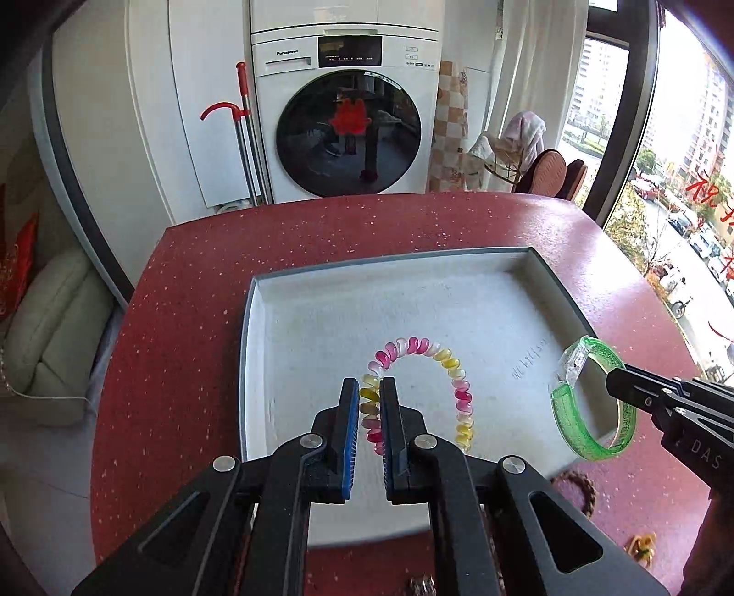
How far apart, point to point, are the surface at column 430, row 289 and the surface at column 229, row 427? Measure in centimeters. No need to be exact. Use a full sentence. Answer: The actual distance between the surface at column 430, row 289 and the surface at column 229, row 427 is close to 22 centimeters.
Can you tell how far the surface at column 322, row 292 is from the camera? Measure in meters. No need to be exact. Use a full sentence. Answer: The surface at column 322, row 292 sits 0.26 meters from the camera.
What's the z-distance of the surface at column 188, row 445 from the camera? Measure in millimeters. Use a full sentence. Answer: The camera sees the surface at column 188, row 445 at a depth of 171 millimeters.
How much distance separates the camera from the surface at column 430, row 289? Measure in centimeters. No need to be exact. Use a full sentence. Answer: Along the camera's viewing axis, the surface at column 430, row 289 is 27 centimeters out.
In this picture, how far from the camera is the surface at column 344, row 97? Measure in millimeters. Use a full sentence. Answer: Relative to the camera, the surface at column 344, row 97 sits at a depth of 697 millimeters.
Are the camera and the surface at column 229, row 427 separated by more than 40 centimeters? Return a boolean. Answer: False
